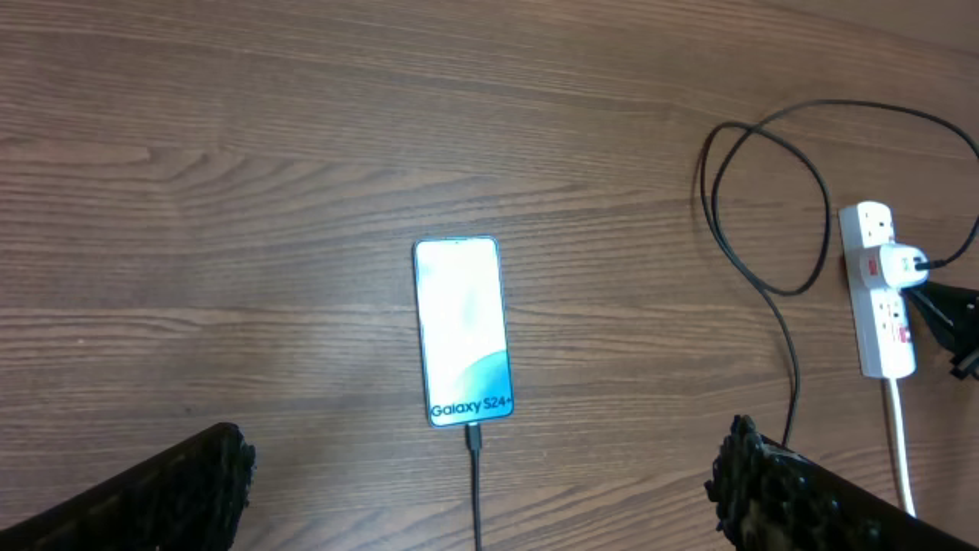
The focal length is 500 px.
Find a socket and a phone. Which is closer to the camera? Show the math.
Socket: at (884, 345), depth ≈ 56.4 cm
Phone: at (456, 260), depth ≈ 43.3 cm
Depths: 43.3 < 56.4
Closer: phone
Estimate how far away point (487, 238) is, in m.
0.445
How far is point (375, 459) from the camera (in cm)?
39.9
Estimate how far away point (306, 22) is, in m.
0.430
